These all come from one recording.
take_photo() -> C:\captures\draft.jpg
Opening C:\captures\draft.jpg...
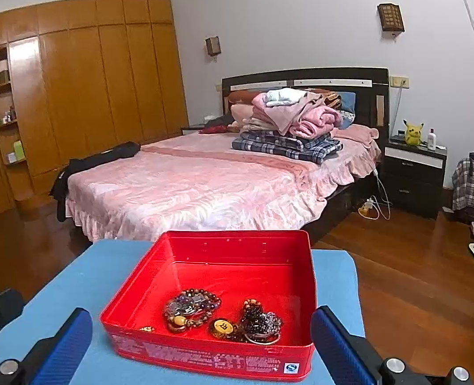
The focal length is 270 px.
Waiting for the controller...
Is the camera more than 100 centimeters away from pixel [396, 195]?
yes
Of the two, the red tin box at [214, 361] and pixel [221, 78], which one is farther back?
pixel [221, 78]
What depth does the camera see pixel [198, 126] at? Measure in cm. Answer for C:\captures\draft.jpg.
roughly 338 centimeters
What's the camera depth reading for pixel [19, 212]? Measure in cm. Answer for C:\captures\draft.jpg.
roughly 258 centimeters
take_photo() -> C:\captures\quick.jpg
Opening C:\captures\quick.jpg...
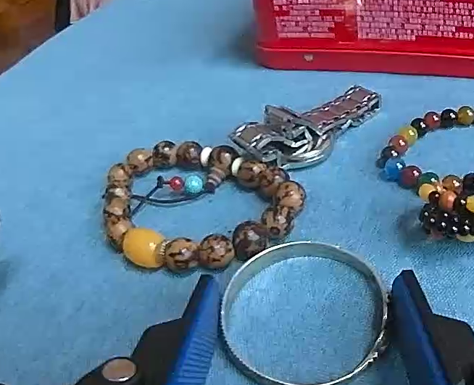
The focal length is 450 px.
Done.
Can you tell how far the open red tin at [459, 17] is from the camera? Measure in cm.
roughly 18 centimeters
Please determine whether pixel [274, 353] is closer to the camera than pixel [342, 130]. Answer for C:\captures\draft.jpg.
yes
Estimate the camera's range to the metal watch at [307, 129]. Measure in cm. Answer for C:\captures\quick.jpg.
roughly 18 centimeters
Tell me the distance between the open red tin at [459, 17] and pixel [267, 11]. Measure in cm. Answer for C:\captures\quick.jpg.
roughly 10 centimeters
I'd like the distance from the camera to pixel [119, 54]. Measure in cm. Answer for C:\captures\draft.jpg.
roughly 295 centimeters
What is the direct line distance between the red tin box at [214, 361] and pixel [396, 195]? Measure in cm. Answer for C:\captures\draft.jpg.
roughly 193 centimeters
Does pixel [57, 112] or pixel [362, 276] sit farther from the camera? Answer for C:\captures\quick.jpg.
pixel [57, 112]
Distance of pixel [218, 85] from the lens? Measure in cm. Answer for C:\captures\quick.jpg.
roughly 24 centimeters
